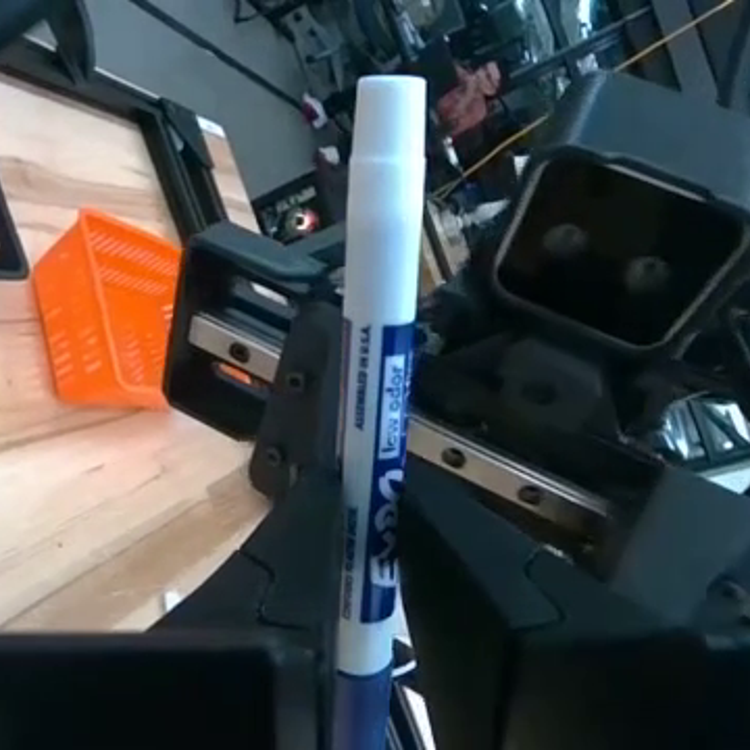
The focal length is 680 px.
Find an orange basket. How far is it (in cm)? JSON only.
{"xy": [128, 288], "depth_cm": 48.4}
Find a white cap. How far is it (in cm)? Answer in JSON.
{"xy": [386, 117], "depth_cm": 8.9}
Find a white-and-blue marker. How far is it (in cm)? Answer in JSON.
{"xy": [386, 167], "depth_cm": 8.9}
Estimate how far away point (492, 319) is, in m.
0.16
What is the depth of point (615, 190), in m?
0.13
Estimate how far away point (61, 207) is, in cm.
46.0
